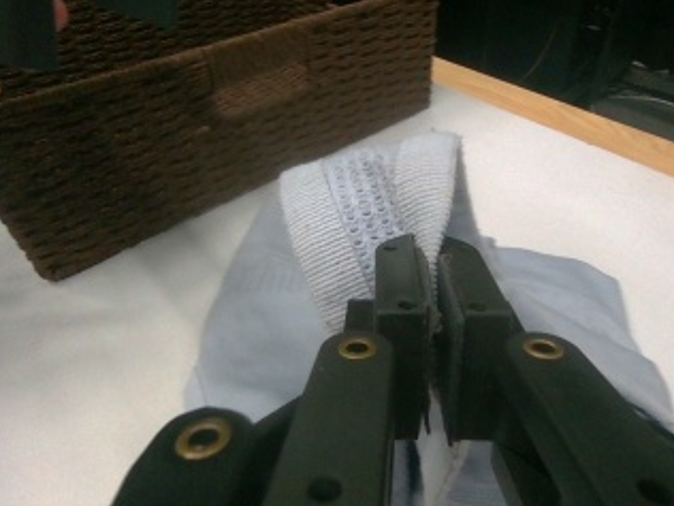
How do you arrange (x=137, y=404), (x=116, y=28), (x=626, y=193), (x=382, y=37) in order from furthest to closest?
1. (x=116, y=28)
2. (x=382, y=37)
3. (x=626, y=193)
4. (x=137, y=404)

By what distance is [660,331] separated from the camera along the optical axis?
0.846 feet

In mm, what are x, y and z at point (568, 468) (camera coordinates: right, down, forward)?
(26, 24, 50)

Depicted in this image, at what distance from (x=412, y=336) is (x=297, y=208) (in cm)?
6.1

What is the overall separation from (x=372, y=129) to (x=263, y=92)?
124 millimetres

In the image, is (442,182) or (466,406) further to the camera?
(442,182)

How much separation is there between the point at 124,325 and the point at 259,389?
4.59 inches

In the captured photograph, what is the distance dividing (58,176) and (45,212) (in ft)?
0.084

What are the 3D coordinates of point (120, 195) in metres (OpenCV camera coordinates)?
(-0.147, -0.039, 0.328)

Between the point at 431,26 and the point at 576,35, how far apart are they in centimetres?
129.9

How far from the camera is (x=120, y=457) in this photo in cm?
24.1

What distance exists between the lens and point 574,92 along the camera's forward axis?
5.095ft

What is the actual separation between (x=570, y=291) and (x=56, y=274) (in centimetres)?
33.7

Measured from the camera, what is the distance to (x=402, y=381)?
0.263ft

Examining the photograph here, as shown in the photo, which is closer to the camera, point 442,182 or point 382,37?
point 442,182

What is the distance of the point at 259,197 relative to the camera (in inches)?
15.26

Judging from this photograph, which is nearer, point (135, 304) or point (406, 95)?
point (135, 304)

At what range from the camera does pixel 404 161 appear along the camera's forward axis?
133 mm

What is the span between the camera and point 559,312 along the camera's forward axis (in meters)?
0.255

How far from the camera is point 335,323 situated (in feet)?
0.396

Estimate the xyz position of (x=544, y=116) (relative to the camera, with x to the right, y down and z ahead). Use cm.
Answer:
(22.9, -15.0, 49.0)

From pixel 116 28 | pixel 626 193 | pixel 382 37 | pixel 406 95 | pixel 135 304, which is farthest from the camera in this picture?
pixel 116 28

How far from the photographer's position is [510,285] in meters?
0.271
